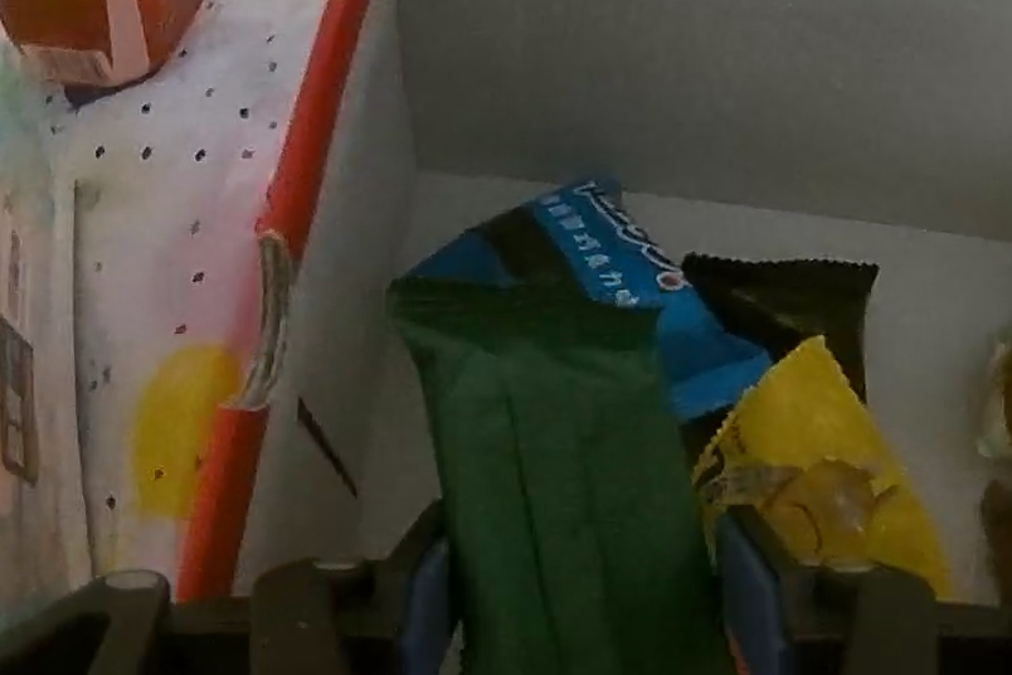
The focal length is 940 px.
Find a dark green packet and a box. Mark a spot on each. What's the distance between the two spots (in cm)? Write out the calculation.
Dark green packet: at (588, 592), depth ≈ 12.3 cm
Box: at (783, 81), depth ≈ 22.1 cm
Offset across the image ≈ 10.4 cm
Depth offset = 22.1 - 12.3 = 9.8 cm
Distance = √(offset across the image² + depth offset²) = √(10.4² + 9.8²) = 14.3 cm
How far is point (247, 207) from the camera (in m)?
0.256
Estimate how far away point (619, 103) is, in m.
0.232
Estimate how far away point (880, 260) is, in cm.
26.3
